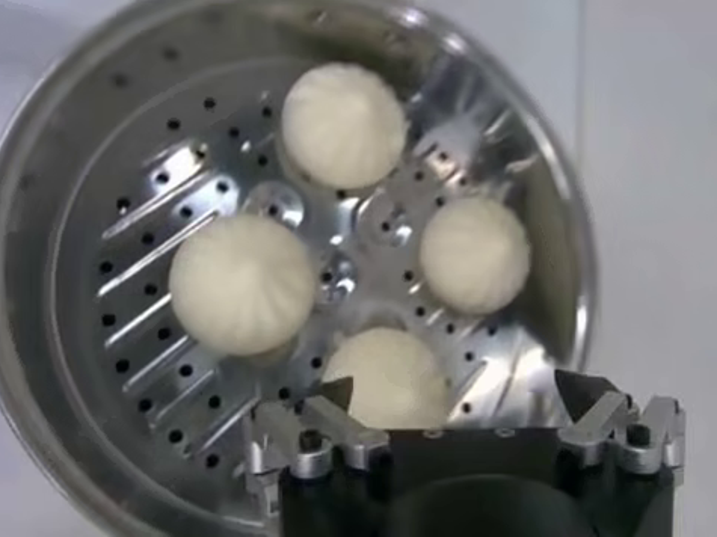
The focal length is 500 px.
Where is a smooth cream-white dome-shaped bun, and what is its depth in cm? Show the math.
Location: (240, 275)
Opposite edges: (169, 285), (314, 285)
Apparent size = 314 - 169 = 145 px
Physical size: about 7.0 cm
Depth = focal length * physical size / apparent size = 500 * 7.0 / 145 = 24.1 cm
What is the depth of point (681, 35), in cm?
49.1
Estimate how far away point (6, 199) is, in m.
0.20
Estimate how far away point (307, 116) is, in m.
0.29
